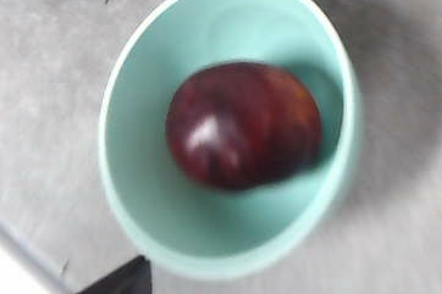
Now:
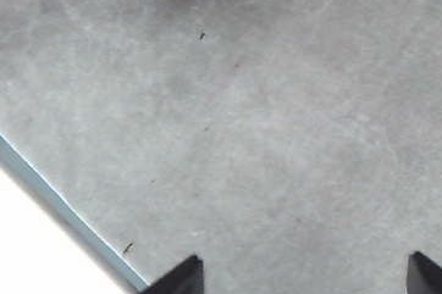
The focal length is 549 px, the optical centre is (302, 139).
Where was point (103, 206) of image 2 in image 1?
[33, 220]
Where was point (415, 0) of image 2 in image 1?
out of view
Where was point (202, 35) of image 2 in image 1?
[107, 0]
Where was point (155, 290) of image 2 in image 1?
on the gripper
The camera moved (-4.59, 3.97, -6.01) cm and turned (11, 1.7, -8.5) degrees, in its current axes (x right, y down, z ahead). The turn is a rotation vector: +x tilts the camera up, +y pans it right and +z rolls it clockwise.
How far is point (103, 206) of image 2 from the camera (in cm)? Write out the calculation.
In image 1: (33, 220)
Lens distortion: small
Corrected for the turn = (33, 220) rotated by (-11, -1.7, 8.5) degrees = (-17, 289)
Parallax in x = -17 - 103 = -120 px
Pixels from centre = -17 - 302 = -319 px
Depth = (focal length · move right - pixels from centre · move ahead) / parallax = (549 · (-4.59) - (-319) · (-6.01)) / (-120) = (-2519.91 - 1917.19) / (-120) = -4437.1 / (-120) = 37.0 cm
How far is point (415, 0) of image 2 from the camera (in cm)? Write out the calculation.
In image 1: out of view, so can't triangulate
Depth by eye ≈ 34.7 cm
